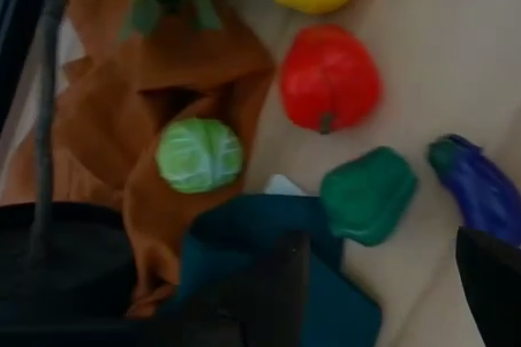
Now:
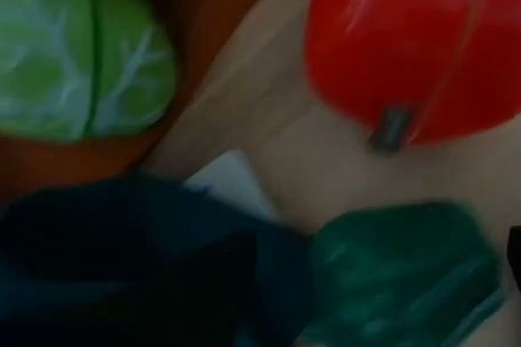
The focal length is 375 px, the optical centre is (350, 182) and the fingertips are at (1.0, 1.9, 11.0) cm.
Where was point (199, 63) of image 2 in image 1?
[249, 138]
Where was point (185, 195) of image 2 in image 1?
[263, 196]
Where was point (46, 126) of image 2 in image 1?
[198, 181]
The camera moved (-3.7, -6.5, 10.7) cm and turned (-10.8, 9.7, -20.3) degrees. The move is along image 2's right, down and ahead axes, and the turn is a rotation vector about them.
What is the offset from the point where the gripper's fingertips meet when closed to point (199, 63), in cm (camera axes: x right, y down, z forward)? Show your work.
Match in image 1: (249, 138)
Lens distortion: small
Without the rotation = (249, 138) rotated by (10.8, -9.7, 20.3) degrees = (209, 11)
Shift in y = 11 - 63 = -52 px
Pixels from centre = 11 - 182 = -171 px
Depth = (focal length * move down - pixels from centre * move ahead) / shift = (375 * (-6.5) - (-171) * 10.7) / (-52) = (-2437.5 - (-1829.7)) / (-52) = -607.8 / (-52) = 11.7 cm
Right of the camera = (x - centre x) * depth / focal length = (199 - 350) * 11.7 / 375 = -4.7 cm
Down from the camera = (y - centre y) * depth / focal length = (63 - 182) * 11.7 / 375 = -3.7 cm
Offset = (right, down, depth) - fingertips = (-4.7, -3.7, 11.7) - (1.0, 1.9, 11.0) = (-5.7, -5.6, 0.7) cm
Between the fingers? no
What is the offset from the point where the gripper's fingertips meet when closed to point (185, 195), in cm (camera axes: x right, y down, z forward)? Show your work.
Match in image 1: (263, 196)
Lens distortion: small
Without the rotation = (263, 196) rotated by (10.8, -9.7, 20.3) degrees = (205, 80)
Shift in y = 80 - 195 = -115 px
Pixels from centre = 80 - 182 = -102 px
Depth = (focal length * move down - pixels from centre * move ahead) / shift = (375 * (-6.5) - (-102) * 10.7) / (-115) = (-2437.5 - (-1091.4)) / (-115) = -1346.1 / (-115) = 11.7 cm
Right of the camera = (x - centre x) * depth / focal length = (185 - 350) * 11.7 / 375 = -5.1 cm
Down from the camera = (y - centre y) * depth / focal length = (195 - 182) * 11.7 / 375 = 0.4 cm
Offset = (right, down, depth) - fingertips = (-5.1, 0.4, 11.7) - (1.0, 1.9, 11.0) = (-6.1, -1.5, 0.7) cm
Between the fingers? no
